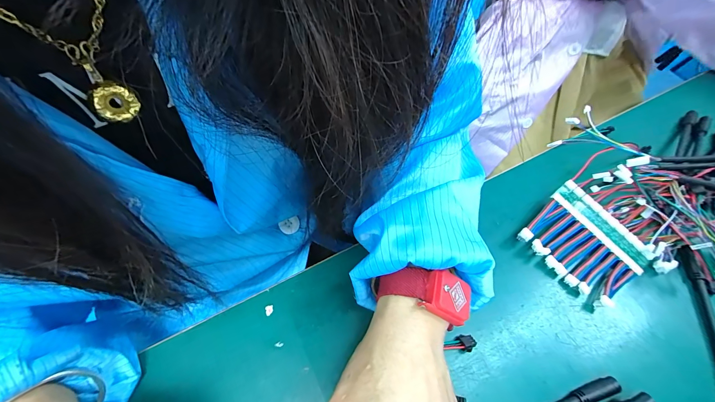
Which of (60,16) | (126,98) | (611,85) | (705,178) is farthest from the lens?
(611,85)

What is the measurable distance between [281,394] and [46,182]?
198 millimetres

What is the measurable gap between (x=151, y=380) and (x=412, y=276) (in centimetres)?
21.0

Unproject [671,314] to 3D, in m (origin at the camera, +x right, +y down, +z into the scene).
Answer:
(0.272, 0.098, 0.270)

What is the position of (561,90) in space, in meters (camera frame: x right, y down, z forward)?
(0.427, -0.231, 0.655)

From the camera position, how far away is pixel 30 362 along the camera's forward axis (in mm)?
174

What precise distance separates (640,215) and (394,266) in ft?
0.890

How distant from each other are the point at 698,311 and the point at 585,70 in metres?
0.510

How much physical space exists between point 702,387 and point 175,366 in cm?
40.2

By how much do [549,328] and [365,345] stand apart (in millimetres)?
167

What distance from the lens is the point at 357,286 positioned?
0.223 metres

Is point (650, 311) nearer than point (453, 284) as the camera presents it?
No

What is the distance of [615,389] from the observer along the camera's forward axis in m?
0.227

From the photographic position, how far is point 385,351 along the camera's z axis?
0.183 metres

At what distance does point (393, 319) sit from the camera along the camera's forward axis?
192 millimetres

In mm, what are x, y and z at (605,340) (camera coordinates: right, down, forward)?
(201, 113, 253)

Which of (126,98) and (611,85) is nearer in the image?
(126,98)

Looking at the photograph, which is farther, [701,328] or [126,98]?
[701,328]

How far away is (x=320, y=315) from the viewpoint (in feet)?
0.856

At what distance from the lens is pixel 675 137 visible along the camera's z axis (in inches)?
14.23

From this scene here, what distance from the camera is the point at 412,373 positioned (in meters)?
0.178

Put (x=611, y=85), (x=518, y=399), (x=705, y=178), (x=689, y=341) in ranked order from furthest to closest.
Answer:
(x=611, y=85), (x=705, y=178), (x=689, y=341), (x=518, y=399)

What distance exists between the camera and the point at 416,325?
194 millimetres
